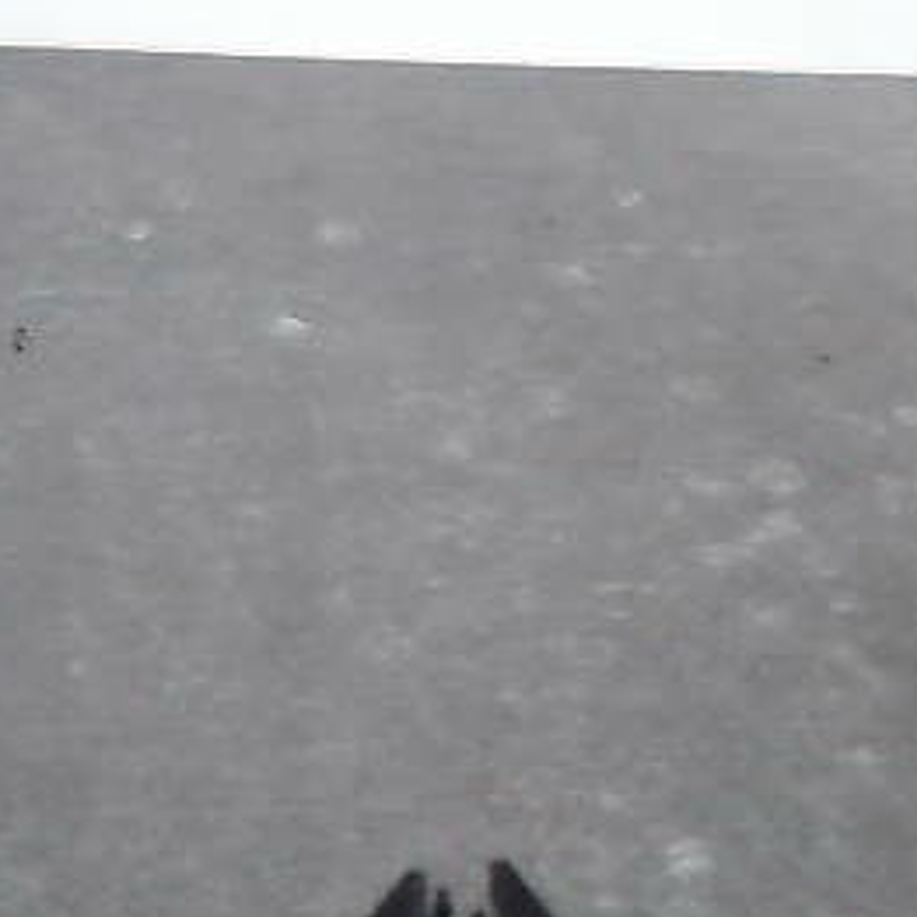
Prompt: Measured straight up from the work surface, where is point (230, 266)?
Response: About 0 mm

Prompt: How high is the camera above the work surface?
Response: About 209 mm

